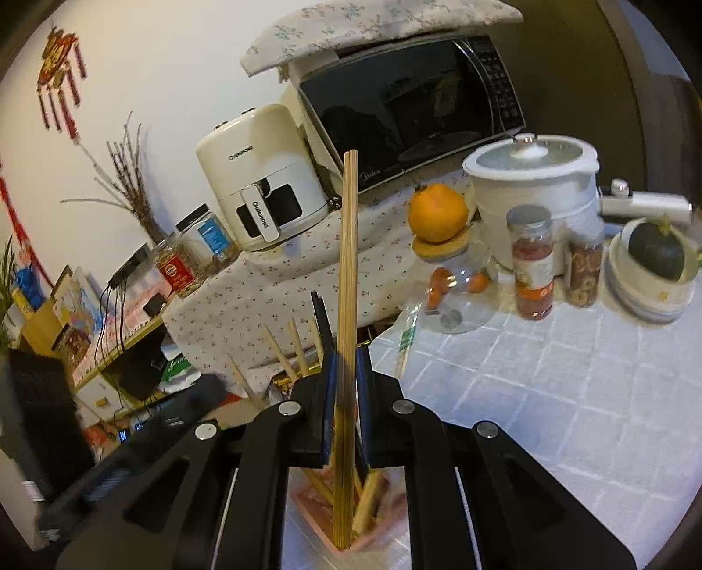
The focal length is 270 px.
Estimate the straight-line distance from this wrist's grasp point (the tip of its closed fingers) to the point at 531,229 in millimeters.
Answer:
252

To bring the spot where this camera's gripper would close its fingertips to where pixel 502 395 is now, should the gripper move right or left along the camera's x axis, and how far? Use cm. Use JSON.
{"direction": "right", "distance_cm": 17.8}

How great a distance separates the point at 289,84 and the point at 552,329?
2.766ft

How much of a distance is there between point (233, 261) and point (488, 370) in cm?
54.7

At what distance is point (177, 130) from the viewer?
599mm

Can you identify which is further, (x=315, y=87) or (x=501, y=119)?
(x=501, y=119)

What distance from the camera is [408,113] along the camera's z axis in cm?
41.2

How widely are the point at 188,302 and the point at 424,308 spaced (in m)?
0.532

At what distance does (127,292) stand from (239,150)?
79.7cm

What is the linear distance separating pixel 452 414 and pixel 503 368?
3.36 inches

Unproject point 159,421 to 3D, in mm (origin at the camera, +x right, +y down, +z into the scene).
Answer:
(-95, 66, 101)

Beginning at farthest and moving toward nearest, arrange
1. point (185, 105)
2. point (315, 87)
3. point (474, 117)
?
point (185, 105)
point (474, 117)
point (315, 87)

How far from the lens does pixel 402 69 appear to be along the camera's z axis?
36.4 centimetres

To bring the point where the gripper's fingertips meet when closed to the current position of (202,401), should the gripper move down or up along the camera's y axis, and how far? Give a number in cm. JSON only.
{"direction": "down", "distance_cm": 2.5}

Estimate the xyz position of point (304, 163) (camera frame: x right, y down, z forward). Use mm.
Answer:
(-89, -269, 527)

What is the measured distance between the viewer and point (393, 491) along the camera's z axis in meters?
0.152

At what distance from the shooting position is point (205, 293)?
1.892ft

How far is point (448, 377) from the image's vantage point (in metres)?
0.315

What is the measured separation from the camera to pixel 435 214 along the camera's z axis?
0.299 m

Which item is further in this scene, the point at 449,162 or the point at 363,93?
the point at 449,162

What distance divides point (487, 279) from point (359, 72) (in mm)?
417

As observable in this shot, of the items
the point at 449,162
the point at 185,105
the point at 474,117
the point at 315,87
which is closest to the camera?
the point at 315,87

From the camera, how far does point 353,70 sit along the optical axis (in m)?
0.358

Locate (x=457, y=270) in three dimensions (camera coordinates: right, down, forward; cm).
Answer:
(14.6, -2.6, 33.6)

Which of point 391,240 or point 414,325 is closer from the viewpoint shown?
point 414,325

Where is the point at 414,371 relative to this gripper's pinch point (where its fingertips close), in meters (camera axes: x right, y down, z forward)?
(0.091, 0.074, 0.218)

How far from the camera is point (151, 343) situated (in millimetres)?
730
